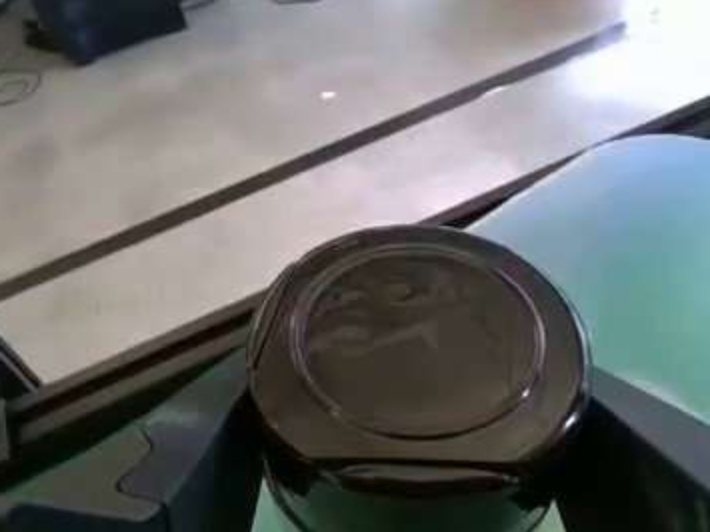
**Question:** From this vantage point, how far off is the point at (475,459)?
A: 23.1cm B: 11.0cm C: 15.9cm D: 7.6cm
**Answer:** D

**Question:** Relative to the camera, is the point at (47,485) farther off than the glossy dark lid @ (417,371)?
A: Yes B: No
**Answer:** B

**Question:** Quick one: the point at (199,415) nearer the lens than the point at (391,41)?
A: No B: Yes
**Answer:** B

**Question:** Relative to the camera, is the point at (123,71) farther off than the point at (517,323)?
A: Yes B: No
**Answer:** A

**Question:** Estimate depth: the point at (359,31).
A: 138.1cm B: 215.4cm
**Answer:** B

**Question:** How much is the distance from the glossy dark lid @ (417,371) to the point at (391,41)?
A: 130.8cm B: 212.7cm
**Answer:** B

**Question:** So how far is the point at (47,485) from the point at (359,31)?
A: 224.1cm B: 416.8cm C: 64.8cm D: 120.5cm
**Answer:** A

